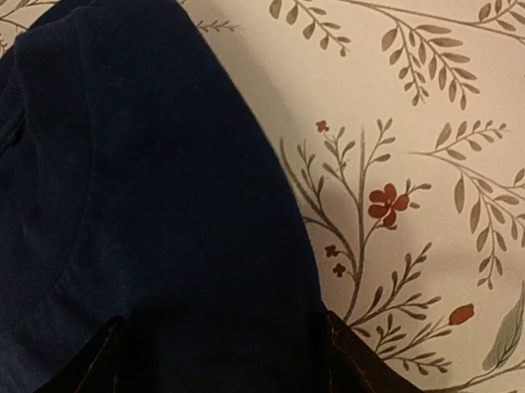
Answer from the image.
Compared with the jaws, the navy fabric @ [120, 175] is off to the left.
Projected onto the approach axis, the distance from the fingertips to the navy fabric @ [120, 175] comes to 1.0 in.
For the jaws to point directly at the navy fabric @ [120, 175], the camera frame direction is up.
